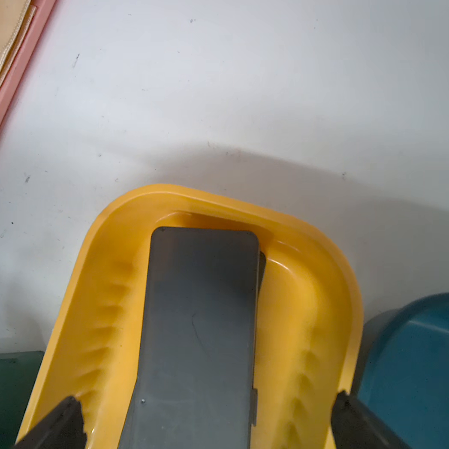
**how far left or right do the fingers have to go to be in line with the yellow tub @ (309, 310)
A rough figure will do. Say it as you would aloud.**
right seven centimetres

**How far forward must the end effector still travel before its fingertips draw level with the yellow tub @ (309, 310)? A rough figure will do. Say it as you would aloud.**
ten centimetres

